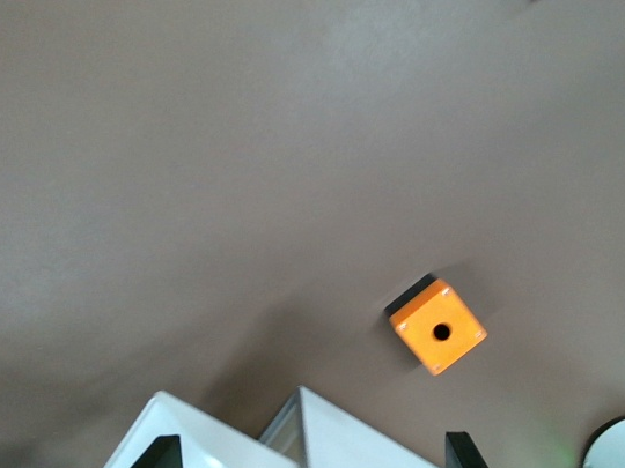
What side-to-side motion aligns the claw with the orange box at (431, 318) in cm? Leave out the unit. Positive means right. 10.8
Given the gripper's current pointing direction, how far ahead of the fingertips is the orange box at (431, 318) in cm? Leave out the unit. 31.5
